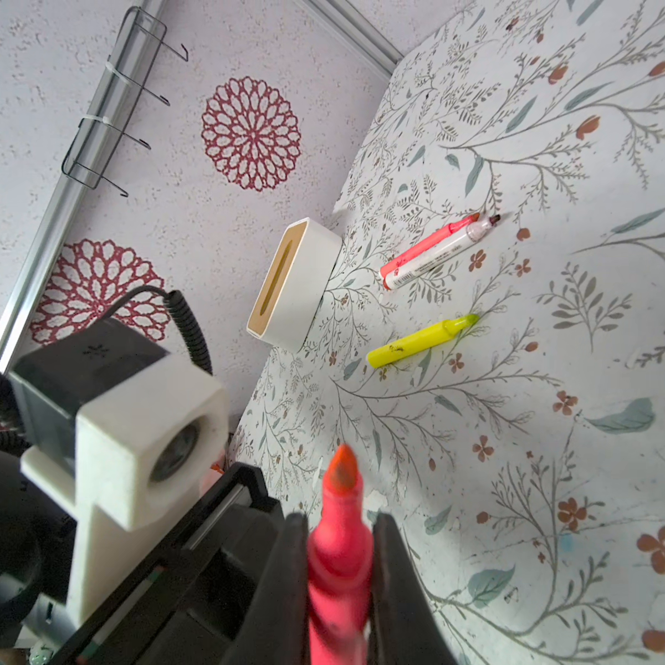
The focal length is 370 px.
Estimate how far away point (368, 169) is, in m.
0.569
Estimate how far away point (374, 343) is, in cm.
37.8
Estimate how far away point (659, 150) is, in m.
0.202
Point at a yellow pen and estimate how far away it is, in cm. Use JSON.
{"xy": [442, 331], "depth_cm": 27.9}
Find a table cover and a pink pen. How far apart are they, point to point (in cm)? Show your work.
Table cover: at (619, 460), depth ≈ 16.6 cm
Pink pen: at (453, 227), depth ≈ 31.7 cm
Offset across the image ≈ 13.7 cm
Depth offset = 31.7 - 16.6 = 15.1 cm
Straight-line distance = sqrt(offset across the image^2 + depth offset^2) = sqrt(13.7^2 + 15.1^2) = 20.4 cm
